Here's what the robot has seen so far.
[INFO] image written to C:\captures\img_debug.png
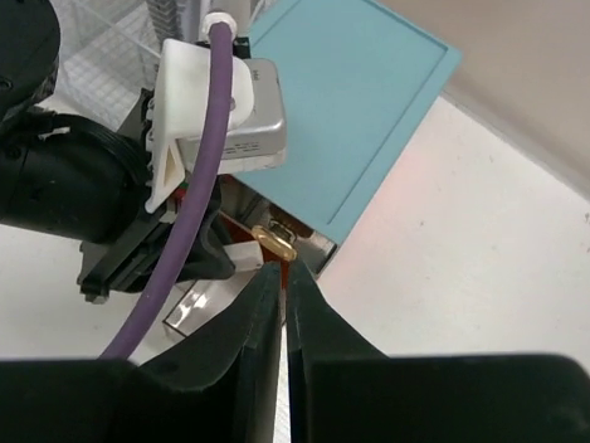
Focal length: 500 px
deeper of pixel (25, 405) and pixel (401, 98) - Pixel (401, 98)
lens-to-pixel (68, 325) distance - 0.429 metres
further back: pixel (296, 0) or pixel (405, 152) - Pixel (405, 152)
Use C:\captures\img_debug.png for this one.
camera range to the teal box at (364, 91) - 0.404 metres
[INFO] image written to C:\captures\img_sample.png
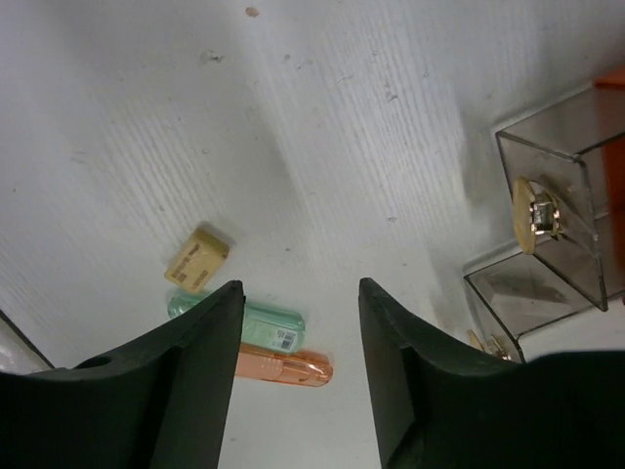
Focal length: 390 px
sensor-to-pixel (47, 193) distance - 0.204 metres
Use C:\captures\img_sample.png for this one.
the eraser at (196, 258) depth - 0.214 metres
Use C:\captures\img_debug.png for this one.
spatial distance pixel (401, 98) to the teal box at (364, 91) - 0.032 metres
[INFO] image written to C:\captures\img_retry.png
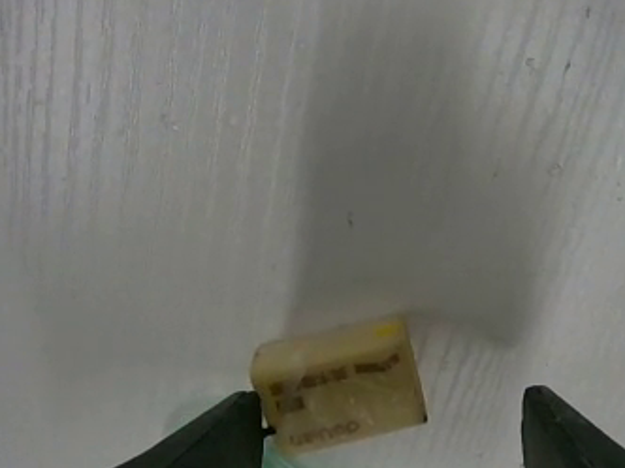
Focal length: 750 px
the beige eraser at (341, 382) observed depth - 0.148 metres
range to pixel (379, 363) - 0.147 metres
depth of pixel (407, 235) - 0.150 metres
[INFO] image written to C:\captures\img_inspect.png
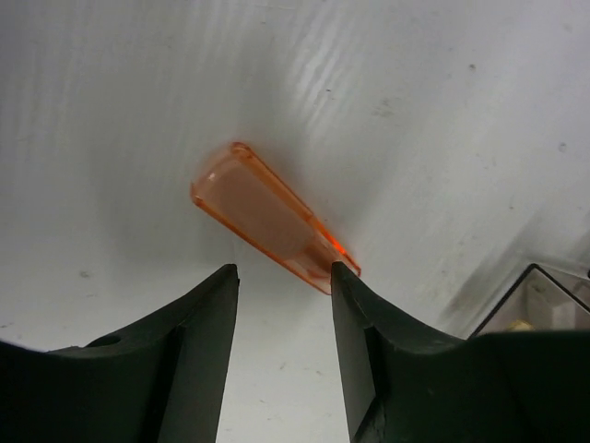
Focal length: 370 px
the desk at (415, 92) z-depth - 0.132 metres
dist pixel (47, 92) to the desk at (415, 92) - 0.122 metres
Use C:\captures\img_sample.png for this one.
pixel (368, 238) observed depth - 0.231 metres
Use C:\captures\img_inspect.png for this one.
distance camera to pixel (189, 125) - 0.123 metres
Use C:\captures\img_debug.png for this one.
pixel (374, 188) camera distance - 0.363 metres
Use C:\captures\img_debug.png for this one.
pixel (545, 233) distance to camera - 0.555 metres
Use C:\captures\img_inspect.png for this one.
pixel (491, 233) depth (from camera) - 0.177 metres
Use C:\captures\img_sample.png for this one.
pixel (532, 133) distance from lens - 0.191 metres
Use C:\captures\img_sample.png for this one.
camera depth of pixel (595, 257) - 0.164 metres
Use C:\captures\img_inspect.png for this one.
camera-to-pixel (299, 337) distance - 0.188 metres
